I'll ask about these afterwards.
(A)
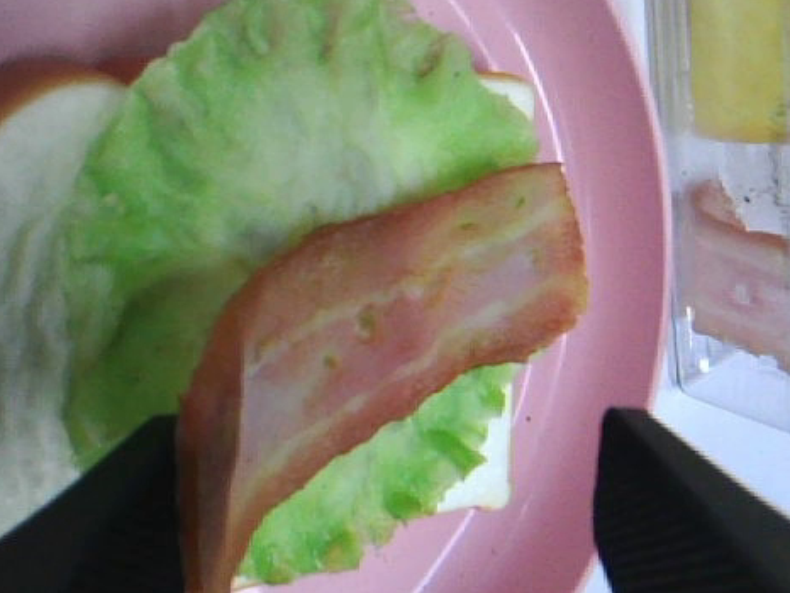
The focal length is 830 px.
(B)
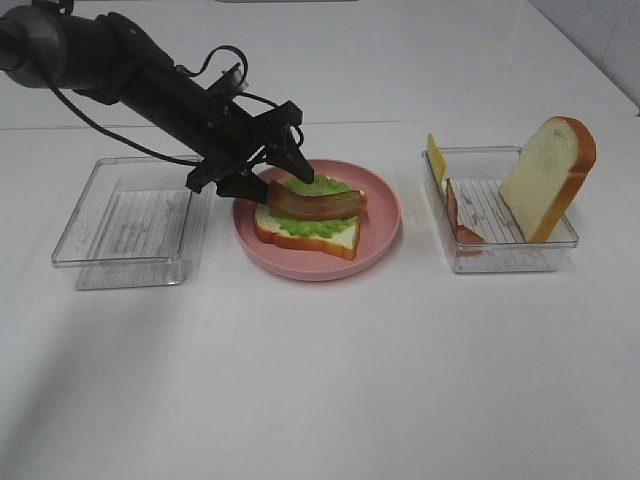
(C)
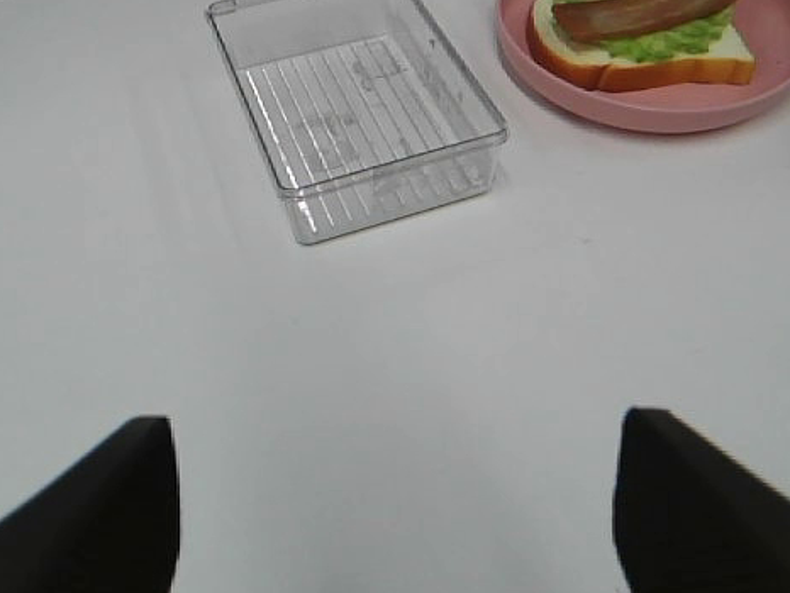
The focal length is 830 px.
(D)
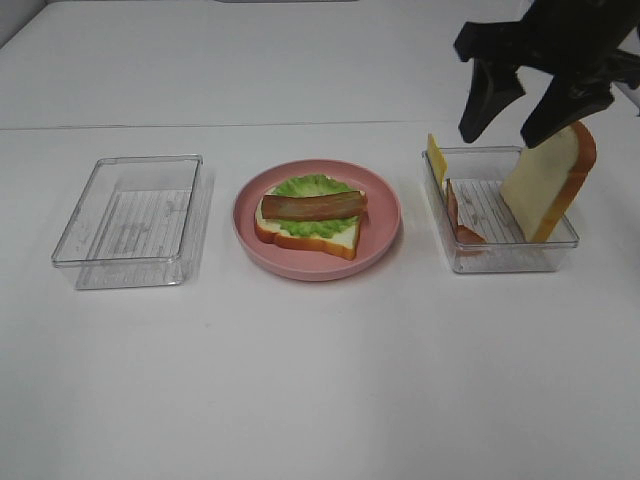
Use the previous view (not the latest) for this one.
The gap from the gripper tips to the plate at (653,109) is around 0.428m.
